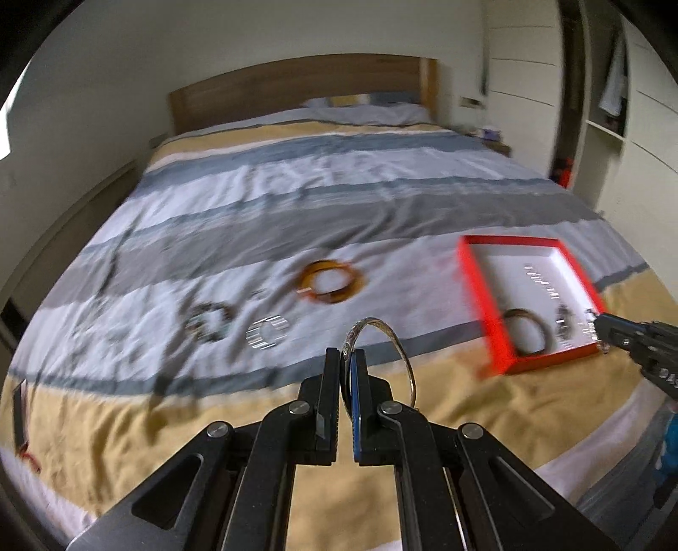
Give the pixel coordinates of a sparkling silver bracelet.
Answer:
[267,333]

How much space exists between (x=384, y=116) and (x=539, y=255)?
1.317 m

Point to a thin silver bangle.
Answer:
(405, 360)

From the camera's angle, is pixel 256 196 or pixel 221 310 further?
pixel 256 196

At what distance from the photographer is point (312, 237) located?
42.0cm

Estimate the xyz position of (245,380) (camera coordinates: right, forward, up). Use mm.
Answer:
(-105, 249, -96)

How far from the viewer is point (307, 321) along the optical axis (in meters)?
0.300

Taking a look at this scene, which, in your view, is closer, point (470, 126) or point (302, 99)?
point (302, 99)

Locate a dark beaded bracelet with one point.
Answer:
[210, 322]

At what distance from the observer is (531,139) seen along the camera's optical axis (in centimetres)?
119.5

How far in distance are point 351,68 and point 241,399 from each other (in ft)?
6.065

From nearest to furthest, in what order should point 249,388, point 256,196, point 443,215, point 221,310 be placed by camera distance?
point 249,388 → point 221,310 → point 443,215 → point 256,196

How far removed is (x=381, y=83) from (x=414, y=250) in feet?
5.327

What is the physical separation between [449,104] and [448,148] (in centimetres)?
114.1

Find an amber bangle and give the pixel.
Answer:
(331,282)

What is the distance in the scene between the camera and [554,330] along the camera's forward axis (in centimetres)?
26.3

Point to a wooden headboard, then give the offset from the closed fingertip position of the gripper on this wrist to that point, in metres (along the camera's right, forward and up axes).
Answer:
(297, 89), offset (-0.303, 1.164, 1.308)

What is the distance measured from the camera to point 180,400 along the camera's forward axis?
225mm

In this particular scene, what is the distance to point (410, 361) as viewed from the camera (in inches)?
10.04

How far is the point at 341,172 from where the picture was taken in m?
0.660

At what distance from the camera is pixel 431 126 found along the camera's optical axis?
1.228 m

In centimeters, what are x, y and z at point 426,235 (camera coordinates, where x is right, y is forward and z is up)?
(13.7, 41.9, 9.0)
